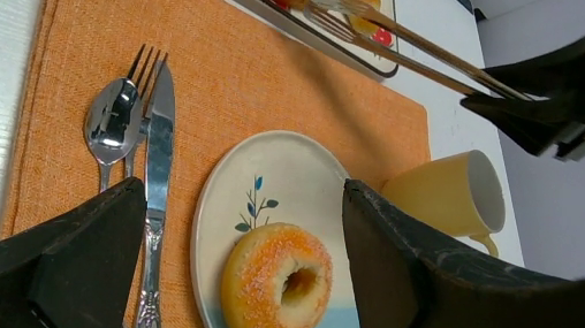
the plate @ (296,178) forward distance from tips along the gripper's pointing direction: 138 mm
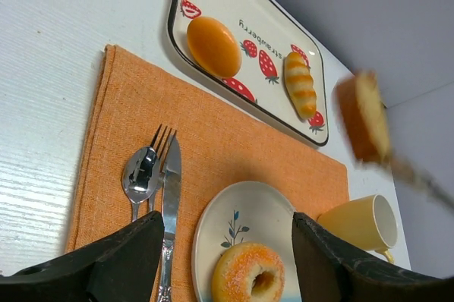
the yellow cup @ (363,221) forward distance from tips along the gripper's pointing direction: 144 mm
